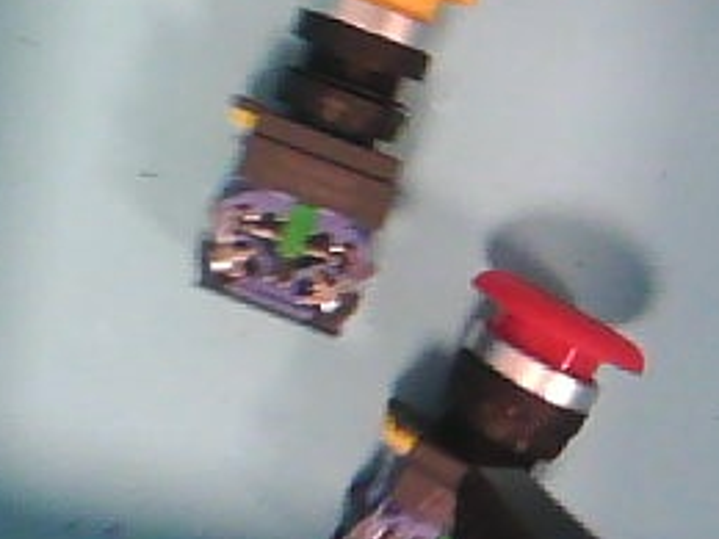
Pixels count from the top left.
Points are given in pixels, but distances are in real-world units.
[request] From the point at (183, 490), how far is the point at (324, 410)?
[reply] 3.8 cm
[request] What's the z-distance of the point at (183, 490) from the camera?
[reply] 31.3 cm
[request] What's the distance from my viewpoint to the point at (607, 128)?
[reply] 31.4 cm
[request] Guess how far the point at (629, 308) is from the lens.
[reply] 31.9 cm
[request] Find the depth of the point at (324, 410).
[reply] 31.6 cm
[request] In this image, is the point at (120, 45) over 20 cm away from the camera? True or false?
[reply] true
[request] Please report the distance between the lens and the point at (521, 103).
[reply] 31.2 cm
